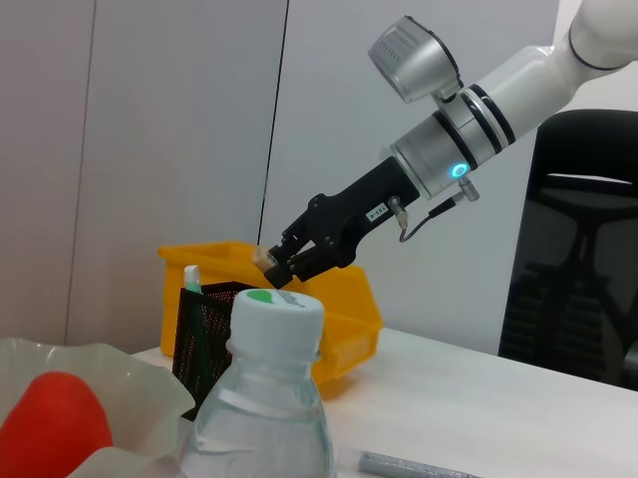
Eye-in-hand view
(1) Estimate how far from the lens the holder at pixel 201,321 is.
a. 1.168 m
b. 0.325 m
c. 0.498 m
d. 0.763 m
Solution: c
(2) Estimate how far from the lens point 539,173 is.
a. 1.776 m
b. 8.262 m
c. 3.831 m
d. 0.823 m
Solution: a
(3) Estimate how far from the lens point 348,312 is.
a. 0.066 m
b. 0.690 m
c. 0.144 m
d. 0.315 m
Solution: b
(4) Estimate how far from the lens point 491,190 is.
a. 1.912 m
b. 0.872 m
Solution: b
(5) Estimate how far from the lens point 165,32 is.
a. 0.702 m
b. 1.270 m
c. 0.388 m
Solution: a
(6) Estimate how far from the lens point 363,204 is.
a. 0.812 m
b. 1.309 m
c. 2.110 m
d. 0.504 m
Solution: d
